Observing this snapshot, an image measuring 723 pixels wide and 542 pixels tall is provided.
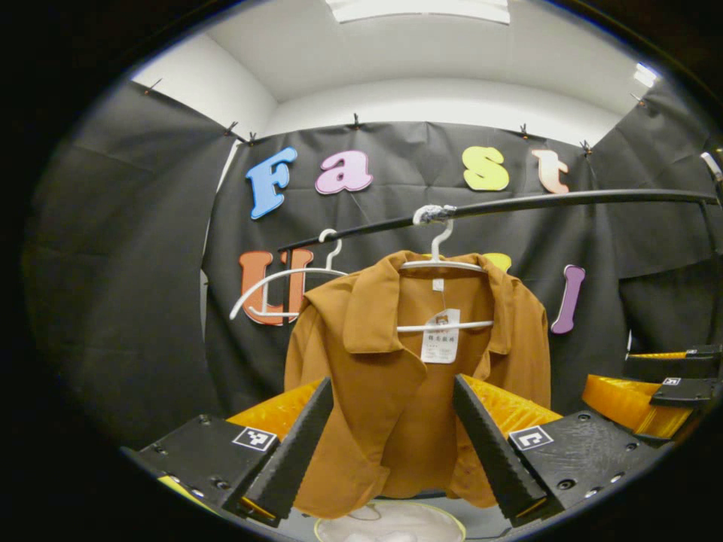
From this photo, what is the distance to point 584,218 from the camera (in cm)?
61.1

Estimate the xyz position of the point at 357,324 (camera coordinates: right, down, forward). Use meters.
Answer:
(-0.006, 0.069, 0.268)

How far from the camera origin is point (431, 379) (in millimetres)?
283

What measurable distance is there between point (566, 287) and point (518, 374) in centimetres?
59.1

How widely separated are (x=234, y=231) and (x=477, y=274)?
877 millimetres

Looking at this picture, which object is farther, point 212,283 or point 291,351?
point 212,283

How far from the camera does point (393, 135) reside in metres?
0.817

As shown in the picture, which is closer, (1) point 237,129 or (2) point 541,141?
(2) point 541,141

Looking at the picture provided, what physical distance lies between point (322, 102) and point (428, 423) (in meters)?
2.021

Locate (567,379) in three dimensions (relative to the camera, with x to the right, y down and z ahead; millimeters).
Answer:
(692, 429, 518)

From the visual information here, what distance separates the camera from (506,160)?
27.95 inches

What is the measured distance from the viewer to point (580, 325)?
0.549 metres

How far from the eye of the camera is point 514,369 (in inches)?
9.77

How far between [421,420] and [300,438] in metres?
0.274

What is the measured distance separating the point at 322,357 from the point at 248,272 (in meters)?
0.660

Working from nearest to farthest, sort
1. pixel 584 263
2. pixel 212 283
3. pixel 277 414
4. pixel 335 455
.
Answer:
pixel 277 414 → pixel 335 455 → pixel 584 263 → pixel 212 283

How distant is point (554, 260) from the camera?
2.065 feet

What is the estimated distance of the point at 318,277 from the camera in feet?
2.529

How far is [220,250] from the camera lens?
837 millimetres

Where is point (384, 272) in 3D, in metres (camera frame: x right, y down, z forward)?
(0.027, 0.003, 0.287)

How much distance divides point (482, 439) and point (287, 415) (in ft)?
0.306

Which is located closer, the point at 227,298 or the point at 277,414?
the point at 277,414

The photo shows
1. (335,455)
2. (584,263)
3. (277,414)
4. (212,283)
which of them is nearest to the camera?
(277,414)
